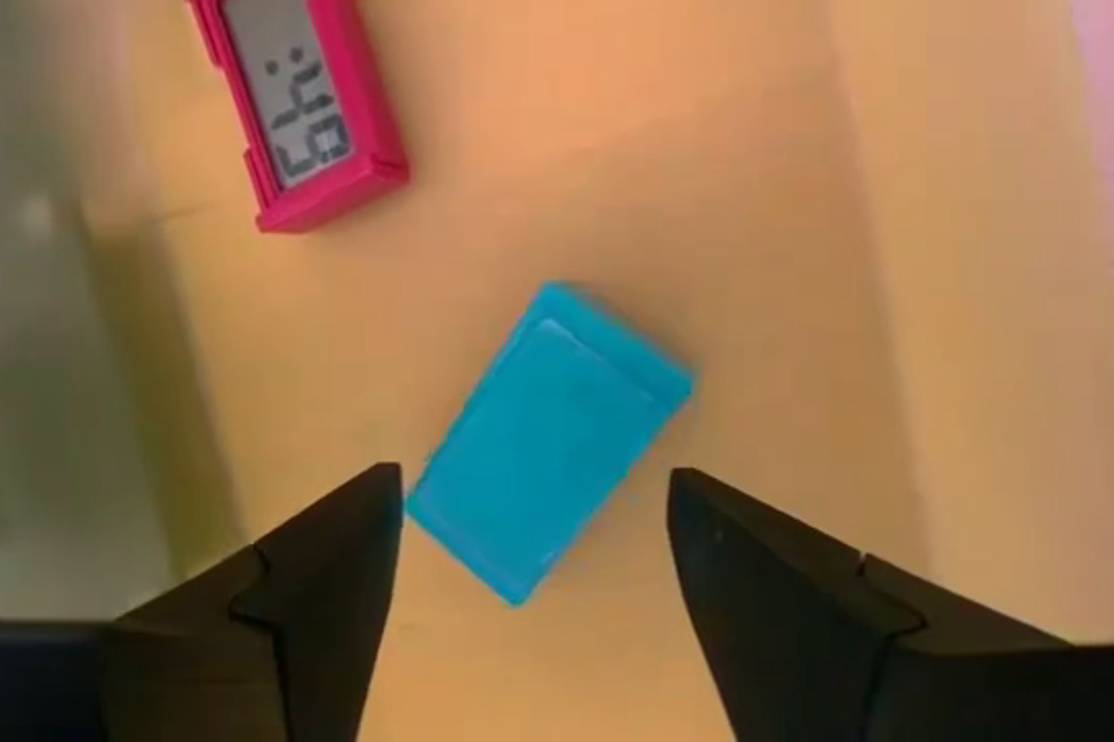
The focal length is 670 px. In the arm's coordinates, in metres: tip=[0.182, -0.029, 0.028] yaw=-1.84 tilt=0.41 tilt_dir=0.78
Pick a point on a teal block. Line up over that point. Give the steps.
Teal block: pixel (549, 446)
Going straight down, the gripper lands at: (566, 455)
Error right in the image ≈ -0.004 m
Error up in the image ≈ 0.002 m
Image right, in the arm's axes = (cos(yaw), sin(yaw)) = (cos(-1.84), sin(-1.84)) = (-0.266, -0.964)
Image up, in the arm's axes = (-sin(yaw), cos(yaw)) = (0.964, -0.266)
Move = error right × image right + error up × image up = -0.004 × (-0.266, -0.964) + 0.002 × (0.964, -0.266) = (0.003, 0.003) m
Target = tip + move = (0.182, -0.029) + (0.003, 0.003) = (0.185, -0.026) m
Length of the move = √(0.003² + 0.003²) = 0.004 m
Lined up already (within 0.02 m)? 0.004 < 0.02, so yes
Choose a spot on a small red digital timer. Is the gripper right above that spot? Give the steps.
Small red digital timer: pixel (300, 104)
Going straight down, the gripper lands at: (566, 455)
Error right in the image ≈ -0.062 m
Error up in the image ≈ 0.074 m
Image right, in the arm's axes = (cos(yaw), sin(yaw)) = (cos(-1.84), sin(-1.84)) = (-0.266, -0.964)
Image up, in the arm's axes = (-sin(yaw), cos(yaw)) = (0.964, -0.266)
Move = error right × image right + error up × image up = -0.062 × (-0.266, -0.964) + 0.074 × (0.964, -0.266) = (0.088, 0.040) m
Target = tip + move = (0.182, -0.029) + (0.088, 0.040) = (0.270, 0.011) m
Length of the move = √(0.088² + 0.040²) = 0.097 m
Lined up (within 0.02 m)? 0.097 ≥ 0.02, so no
